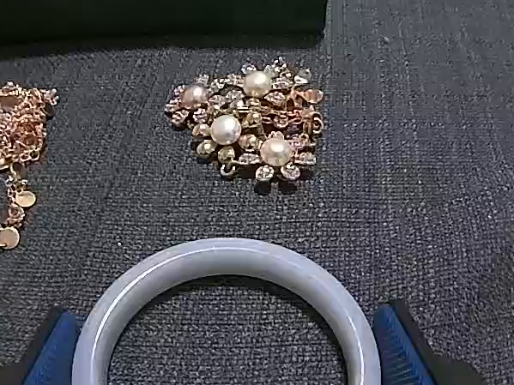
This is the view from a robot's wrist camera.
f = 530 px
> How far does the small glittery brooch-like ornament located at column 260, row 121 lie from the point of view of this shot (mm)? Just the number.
159
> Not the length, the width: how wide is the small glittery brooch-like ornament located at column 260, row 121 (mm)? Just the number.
41
